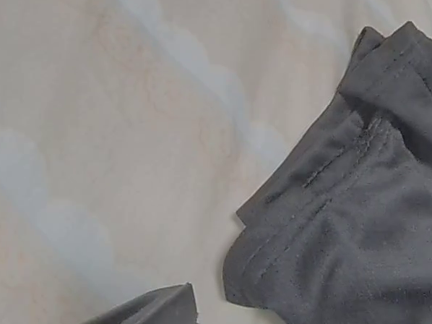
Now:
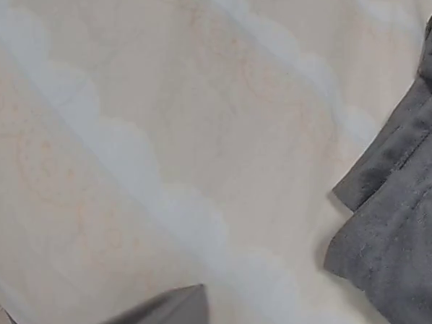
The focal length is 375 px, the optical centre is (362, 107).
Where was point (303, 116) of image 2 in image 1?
[203, 132]
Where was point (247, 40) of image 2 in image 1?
[154, 49]
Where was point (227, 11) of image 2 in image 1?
[137, 17]
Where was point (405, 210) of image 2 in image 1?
[300, 233]
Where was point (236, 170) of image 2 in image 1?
[126, 186]
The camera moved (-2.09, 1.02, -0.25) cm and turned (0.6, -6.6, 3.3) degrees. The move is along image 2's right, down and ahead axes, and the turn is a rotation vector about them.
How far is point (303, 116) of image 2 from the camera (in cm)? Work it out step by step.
Same point in image 1: (203, 132)
Lens distortion: too large to triangulate
Depth ≈ 14.3 cm
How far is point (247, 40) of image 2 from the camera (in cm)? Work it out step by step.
Same point in image 1: (154, 49)
Lens distortion: too large to triangulate
Depth ≈ 14.9 cm
